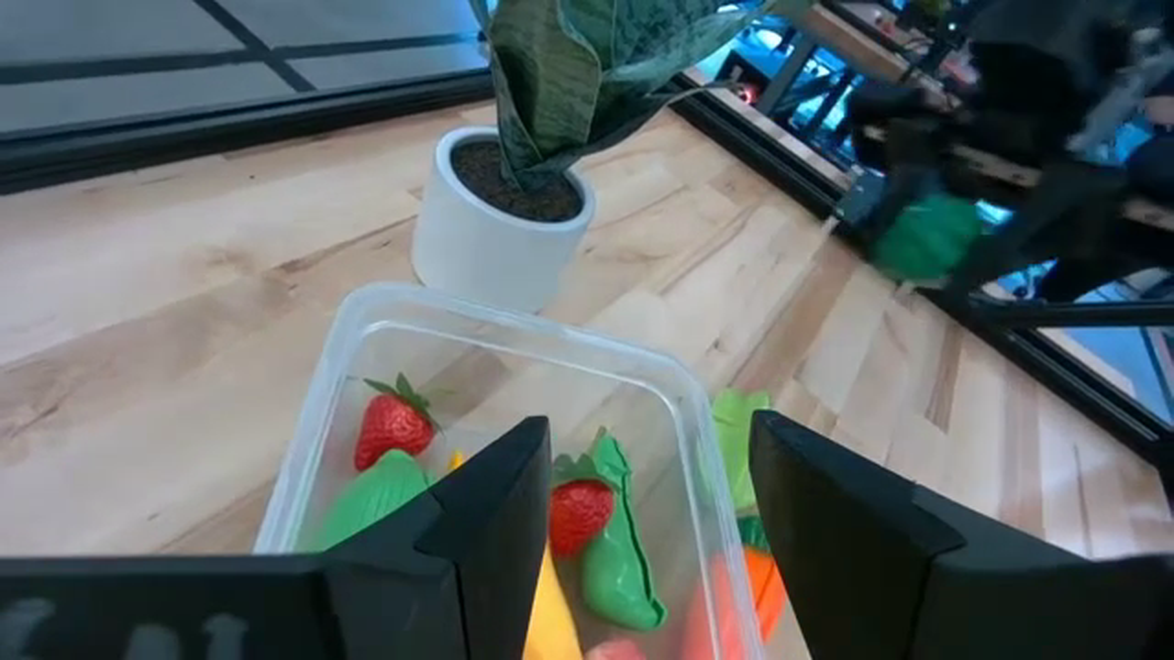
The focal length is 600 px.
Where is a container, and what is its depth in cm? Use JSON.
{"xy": [503, 365], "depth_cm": 27.6}
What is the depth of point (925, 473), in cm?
43.5
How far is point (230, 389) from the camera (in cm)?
26.2
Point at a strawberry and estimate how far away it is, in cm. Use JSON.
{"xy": [397, 428], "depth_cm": 24.9}
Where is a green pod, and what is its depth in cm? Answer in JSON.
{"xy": [386, 486], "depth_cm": 22.3}
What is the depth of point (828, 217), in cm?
67.0
